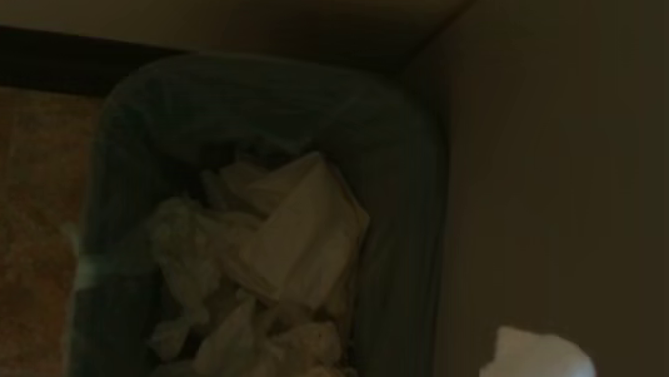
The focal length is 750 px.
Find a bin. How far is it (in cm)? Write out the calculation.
Location: (181, 117)
Edges: (77, 280), (435, 307)
Size in the image = √((435 − 77)² + (307 − 280)²) = 359 px
Real size ≈ 25.8 cm
Depth = focal length × real size ÷ size in the image = 750 × 25.8 ÷ 359 = 53.9 cm
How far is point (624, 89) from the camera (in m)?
0.332
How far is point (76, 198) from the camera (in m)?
0.928
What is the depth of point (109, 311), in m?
0.587
